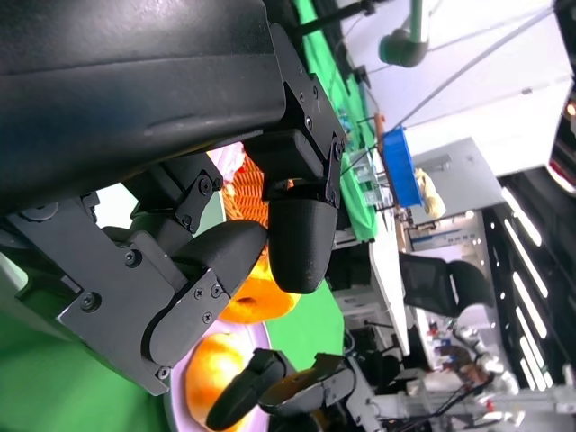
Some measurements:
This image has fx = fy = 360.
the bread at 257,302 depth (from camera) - 16.4 in
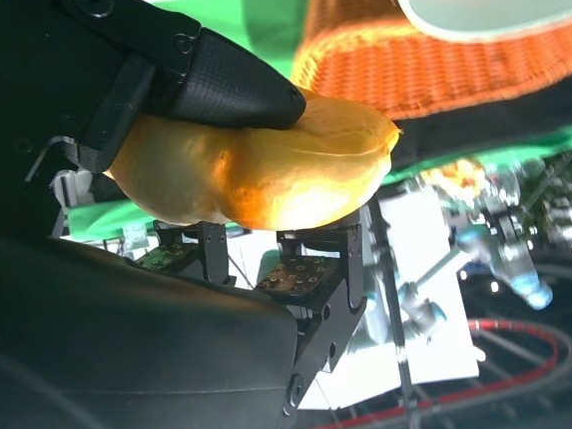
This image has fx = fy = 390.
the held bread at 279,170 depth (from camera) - 3.3 in
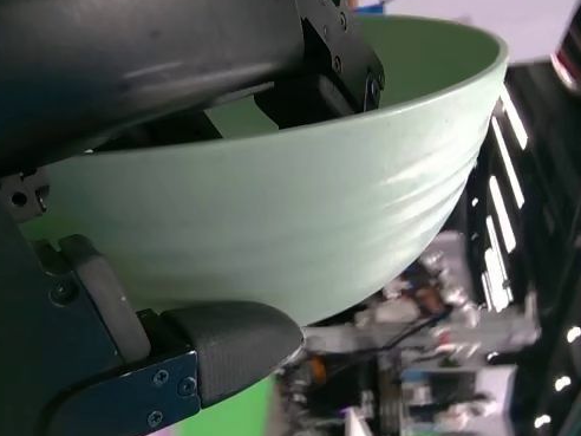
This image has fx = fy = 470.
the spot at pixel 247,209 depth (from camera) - 3.2 in
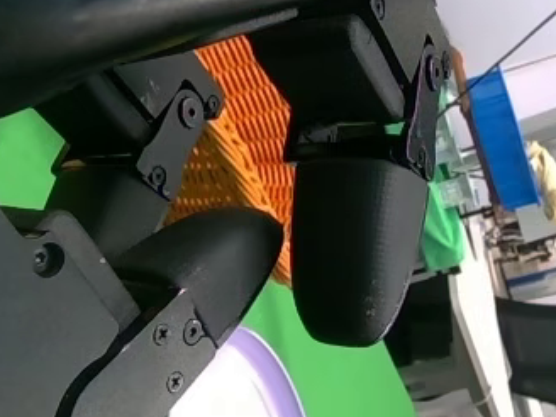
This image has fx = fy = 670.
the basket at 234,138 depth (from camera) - 15.1 in
